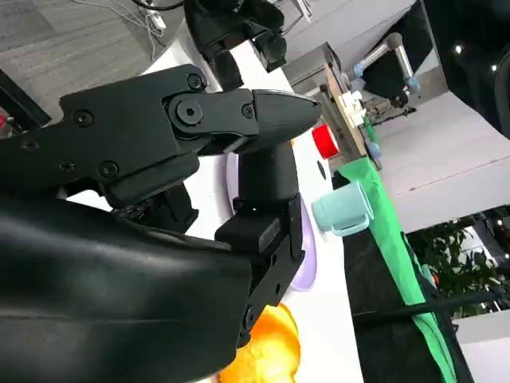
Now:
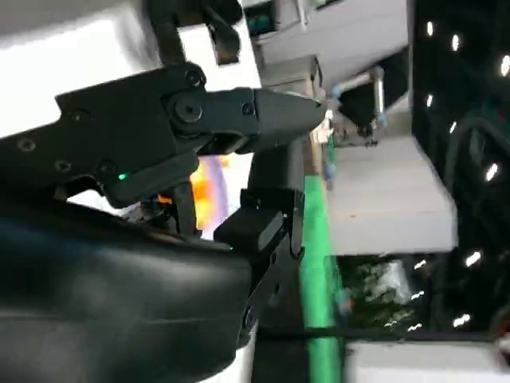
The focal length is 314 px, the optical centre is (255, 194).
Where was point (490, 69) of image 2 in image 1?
out of view
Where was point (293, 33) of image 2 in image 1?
[300, 29]
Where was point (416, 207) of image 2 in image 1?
[479, 161]
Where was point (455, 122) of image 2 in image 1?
[495, 61]
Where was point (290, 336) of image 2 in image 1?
[390, 319]
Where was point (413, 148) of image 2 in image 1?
[455, 102]
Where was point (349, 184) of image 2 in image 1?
[398, 159]
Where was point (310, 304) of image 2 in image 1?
[401, 282]
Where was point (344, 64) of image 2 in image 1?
[357, 42]
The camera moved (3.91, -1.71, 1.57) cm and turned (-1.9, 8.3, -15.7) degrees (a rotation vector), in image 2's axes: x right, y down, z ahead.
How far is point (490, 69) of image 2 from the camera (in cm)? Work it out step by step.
In image 1: out of view, so can't triangulate
Depth by eye ≈ 294.1 cm
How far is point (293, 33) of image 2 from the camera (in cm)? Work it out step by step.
In image 1: (300, 29)
Lens distortion: small
Corrected for the turn = (300, 29) rotated by (1.9, -8.3, 15.7) degrees = (299, 31)
Parallax in x = 299 - 293 = 6 px, too small to triangulate
Depth by eye ≈ 265.7 cm
